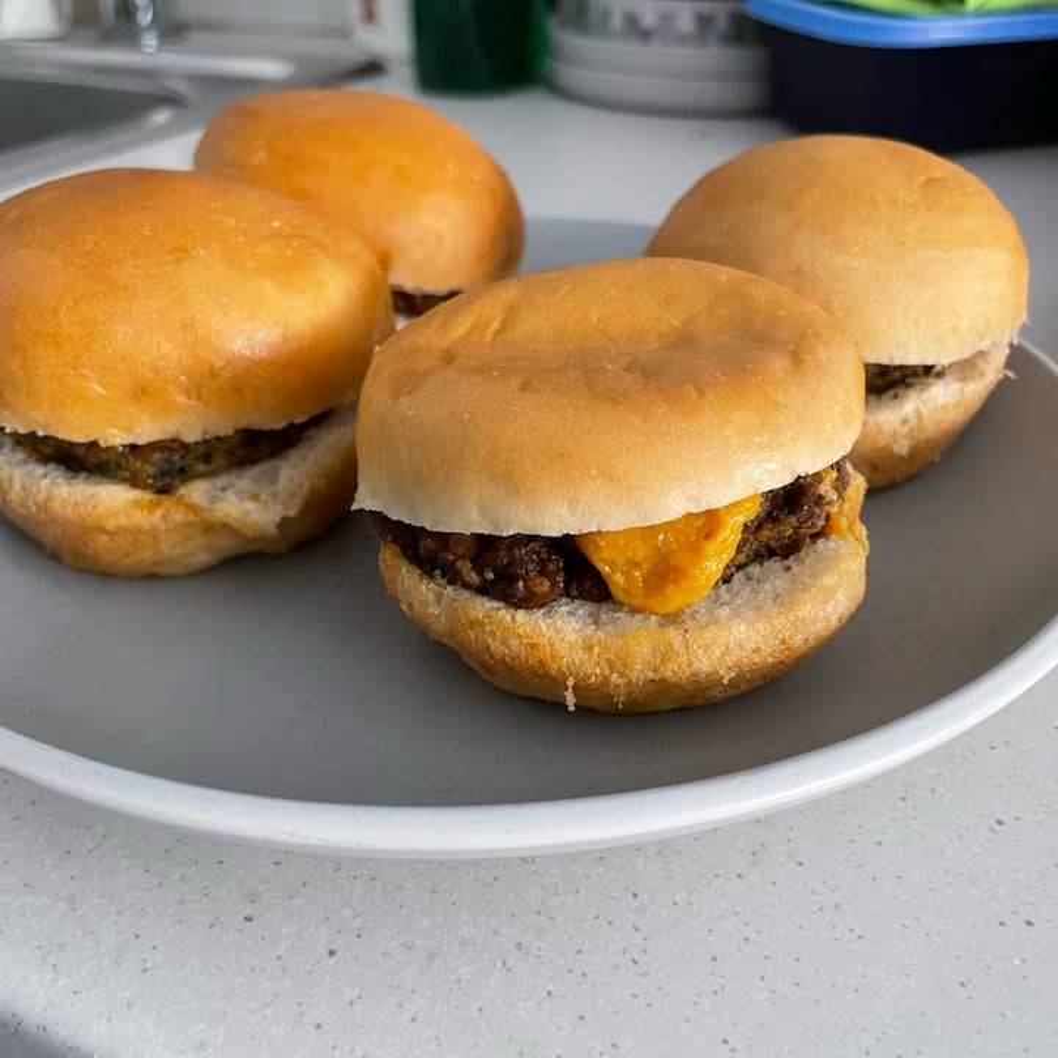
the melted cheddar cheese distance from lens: 11 inches
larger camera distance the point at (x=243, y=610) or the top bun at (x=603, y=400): the point at (x=243, y=610)
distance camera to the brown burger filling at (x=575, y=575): 11 inches
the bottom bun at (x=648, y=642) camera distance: 11 inches
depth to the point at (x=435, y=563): 12 inches
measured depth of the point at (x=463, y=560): 11 inches
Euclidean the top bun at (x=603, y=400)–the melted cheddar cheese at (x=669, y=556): 1 inch
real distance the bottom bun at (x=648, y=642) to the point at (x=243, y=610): 3 inches
